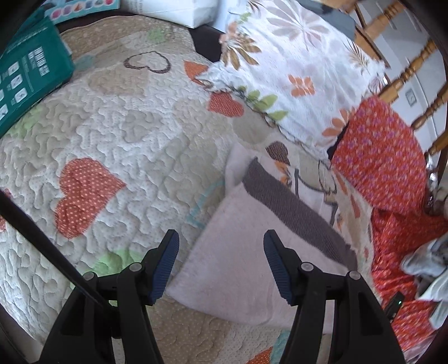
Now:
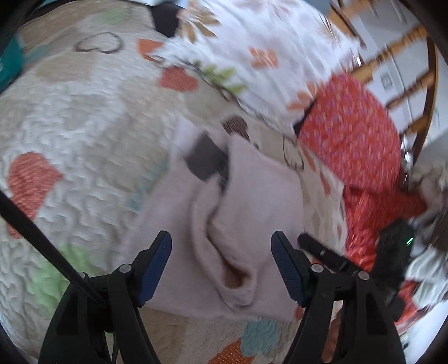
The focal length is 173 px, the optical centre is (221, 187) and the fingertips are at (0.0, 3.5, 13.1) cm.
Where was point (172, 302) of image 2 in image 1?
[222, 307]
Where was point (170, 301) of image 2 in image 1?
[221, 306]
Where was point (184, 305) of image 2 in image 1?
[233, 310]
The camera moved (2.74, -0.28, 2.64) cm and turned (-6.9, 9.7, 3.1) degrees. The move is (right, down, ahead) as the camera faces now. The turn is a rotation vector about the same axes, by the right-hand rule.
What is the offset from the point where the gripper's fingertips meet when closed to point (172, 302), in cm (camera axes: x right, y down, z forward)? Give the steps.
Same point in image 1: (222, 307)
Lens distortion: too large to triangulate
Depth ≈ 13.6 cm
Right of the camera ≈ -4.8 cm
Down from the camera ≈ 11.2 cm
Offset = (right, down, depth) - fingertips = (-4.8, 11.2, 13.6) - (0.0, 3.5, 13.1) = (-4.8, 7.7, 0.5) cm
Between the fingers? no
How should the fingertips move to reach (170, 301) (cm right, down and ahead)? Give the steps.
Same point in image 1: (221, 306)
Lens distortion: too large to triangulate
Depth ≈ 13.6 cm
Right of the camera ≈ -5.0 cm
Down from the camera ≈ 11.1 cm
Offset = (right, down, depth) - fingertips = (-5.0, 11.1, 13.6) - (0.0, 3.5, 13.1) = (-5.0, 7.6, 0.5) cm
Between the fingers? no
